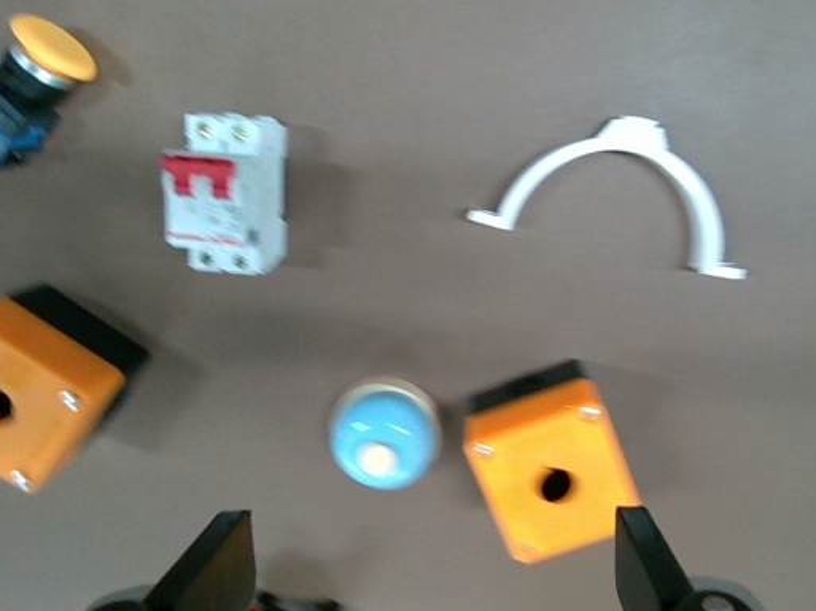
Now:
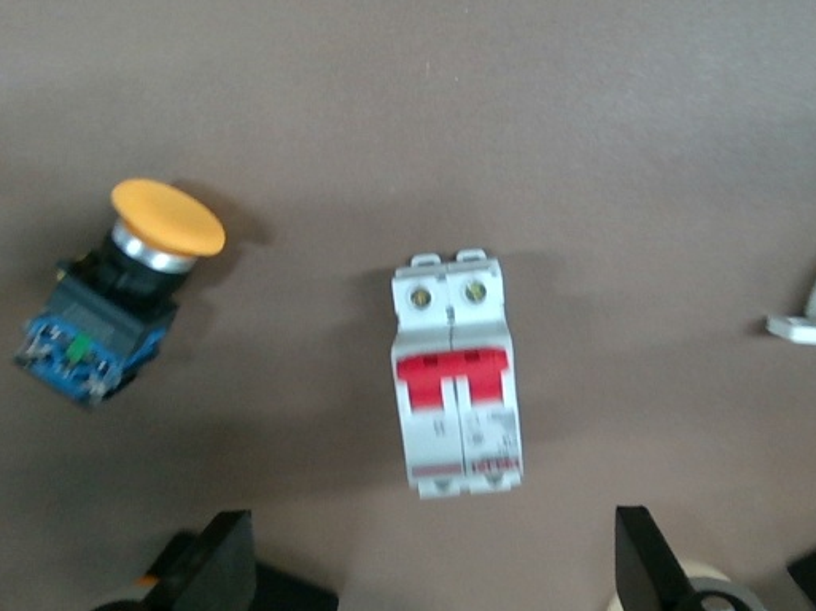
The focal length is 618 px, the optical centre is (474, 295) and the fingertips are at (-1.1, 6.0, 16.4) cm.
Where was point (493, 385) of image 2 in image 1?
[223, 186]
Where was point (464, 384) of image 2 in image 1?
[206, 181]
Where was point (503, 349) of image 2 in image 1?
[232, 162]
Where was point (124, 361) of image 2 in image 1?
[9, 141]
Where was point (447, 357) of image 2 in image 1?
[195, 159]
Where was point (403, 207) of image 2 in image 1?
[226, 78]
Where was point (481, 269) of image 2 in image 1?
[249, 120]
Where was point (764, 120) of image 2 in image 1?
[482, 66]
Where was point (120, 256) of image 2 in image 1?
[14, 66]
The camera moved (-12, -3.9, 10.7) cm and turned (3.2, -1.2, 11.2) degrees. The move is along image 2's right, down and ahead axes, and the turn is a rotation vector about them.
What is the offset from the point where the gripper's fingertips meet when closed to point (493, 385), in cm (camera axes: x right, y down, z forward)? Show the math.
Same point in image 1: (223, 186)
Lens distortion: small
Without the rotation = (223, 186) rotated by (-3.2, 1.2, -11.2) degrees = (227, 270)
Shift in x = 227 − 493 = -266 px
Pixels from centre = 227 − 474 = -247 px
Depth = (focal length × move right − pixels from centre × move ahead) ÷ shift = (618 × (-12) − (-247) × 10.7) ÷ (-266) = (-7416 − (-2642.9)) ÷ (-266) = -4773.1 ÷ (-266) = 17.9 cm
Right of the camera = (x − centre x) × depth ÷ focal length = (493 − 474) × 17.9 ÷ 618 = 0.6 cm
Down from the camera = (y − centre y) × depth ÷ focal length = (385 − 295) × 17.9 ÷ 618 = 2.6 cm
From the fingertips = (right, down, depth) − fingertips = (0.6, 2.6, 17.9) − (-1.1, 6.0, 16.4) = (1.7, -3.4, 1.5) cm
Between the fingers? no
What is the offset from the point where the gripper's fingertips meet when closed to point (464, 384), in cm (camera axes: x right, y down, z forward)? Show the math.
Same point in image 1: (206, 181)
Lens distortion: small
Without the rotation = (206, 181) rotated by (-3.2, 1.2, -11.2) degrees = (209, 269)
Shift in x = 209 − 464 = -255 px
Pixels from centre = 209 − 474 = -265 px
Depth = (focal length × move right − pixels from centre × move ahead) ÷ shift = (618 × (-12) − (-265) × 10.7) ÷ (-255) = (-7416 − (-2835.5)) ÷ (-255) = -4580.5 ÷ (-255) = 18.0 cm
Right of the camera = (x − centre x) × depth ÷ focal length = (464 − 474) × 18.0 ÷ 618 = -0.3 cm
Down from the camera = (y − centre y) × depth ÷ focal length = (384 − 295) × 18.0 ÷ 618 = 2.6 cm
From the fingertips = (right, down, depth) − fingertips = (-0.3, 2.6, 18.0) − (-1.1, 6.0, 16.4) = (0.8, -3.4, 1.6) cm
Between the fingers? no
